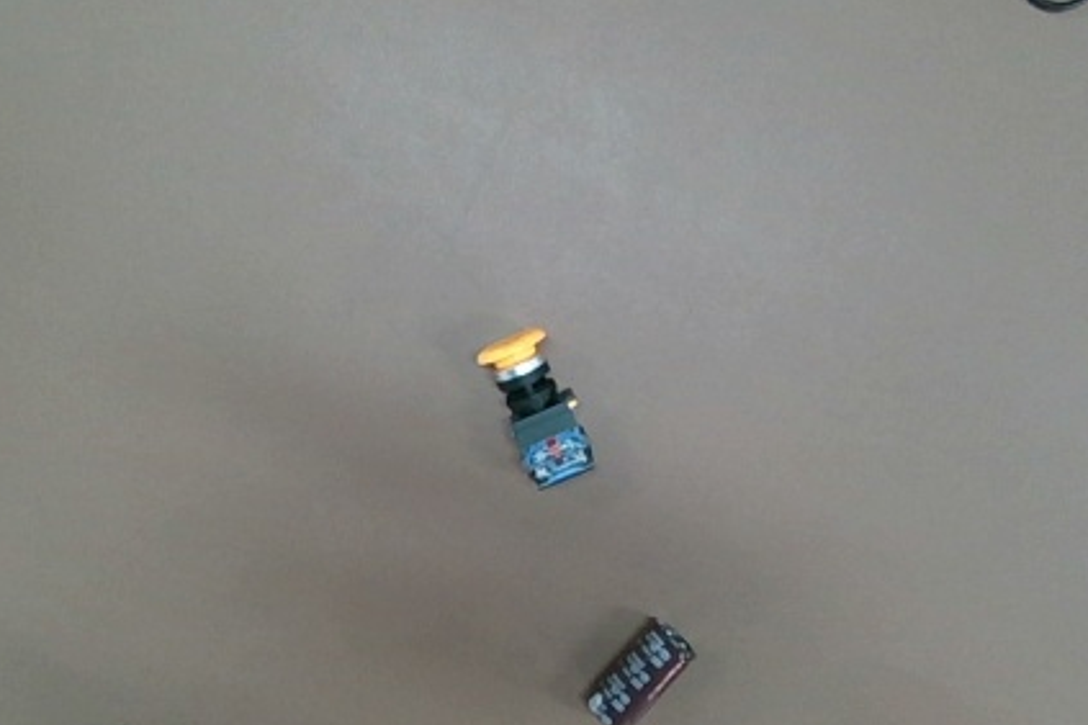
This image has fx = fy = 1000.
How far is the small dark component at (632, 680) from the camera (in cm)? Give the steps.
Actual span ≈ 6.5 cm
Edge pixels: (598, 721), (675, 632)
Span in the image = sqrt((675 - 598)^2 + (721 - 632)^2) = 118 px
Depth = focal length * actual span / span in the image = 1000 * 6.5 / 118 = 55.1 cm
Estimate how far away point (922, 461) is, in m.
0.55
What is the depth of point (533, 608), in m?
0.56
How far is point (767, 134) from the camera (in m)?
0.53
